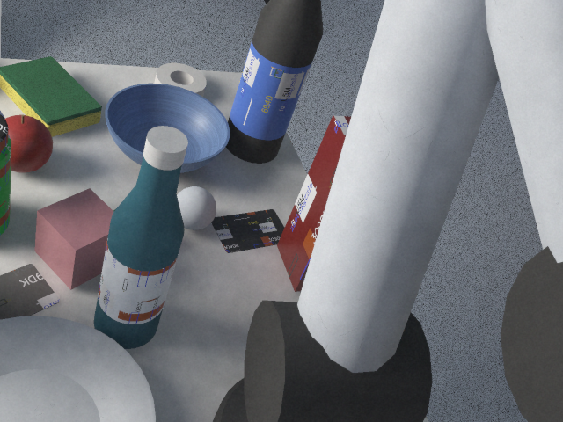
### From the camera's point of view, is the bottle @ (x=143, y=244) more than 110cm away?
No

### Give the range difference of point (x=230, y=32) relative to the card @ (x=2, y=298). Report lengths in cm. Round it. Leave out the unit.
210

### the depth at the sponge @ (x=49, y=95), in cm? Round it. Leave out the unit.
80

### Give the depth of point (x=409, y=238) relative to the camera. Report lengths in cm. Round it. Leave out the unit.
41

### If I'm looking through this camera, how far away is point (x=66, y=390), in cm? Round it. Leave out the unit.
57

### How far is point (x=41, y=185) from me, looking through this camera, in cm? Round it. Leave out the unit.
73

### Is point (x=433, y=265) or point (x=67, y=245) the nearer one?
point (x=67, y=245)

